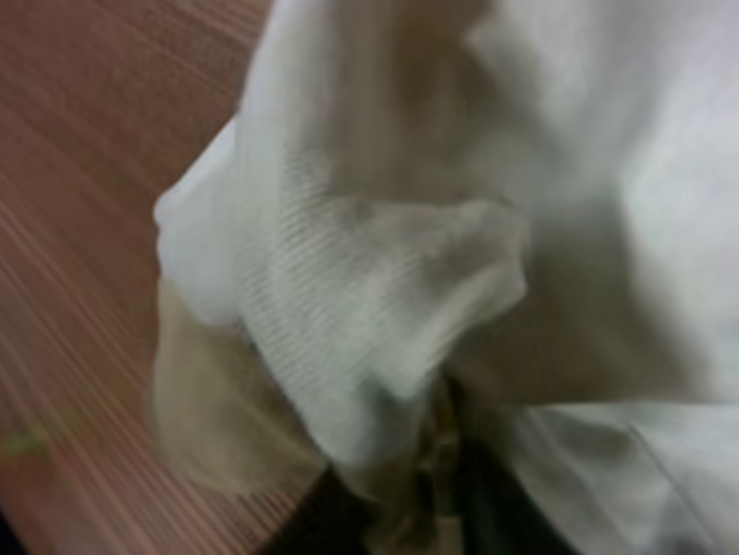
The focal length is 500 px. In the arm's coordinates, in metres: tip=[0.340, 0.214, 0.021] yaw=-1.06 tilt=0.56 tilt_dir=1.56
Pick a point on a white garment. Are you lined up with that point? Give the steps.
White garment: pixel (682, 136)
Spot straight below the gripper: (493, 396)
Error right in the image ≈ 0.037 m
Error up in the image ≈ 0.062 m
Image right, in the arm's axes = (cos(yaw), sin(yaw)) = (cos(-1.06), sin(-1.06)) = (0.489, -0.872)
Image up, in the arm's axes = (-sin(yaw), cos(yaw)) = (0.872, 0.489)
Move = error right × image right + error up × image up = 0.037 × (0.489, -0.872) + 0.062 × (0.872, 0.489) = (0.072, -0.002) m
Target = tip + move = (0.340, 0.214) + (0.072, -0.002) = (0.412, 0.212) m
Distance to move = √(0.072² + (-0.002)²) = 0.072 m
Lined up (within 0.02 m)? 0.072 ≥ 0.02, so no
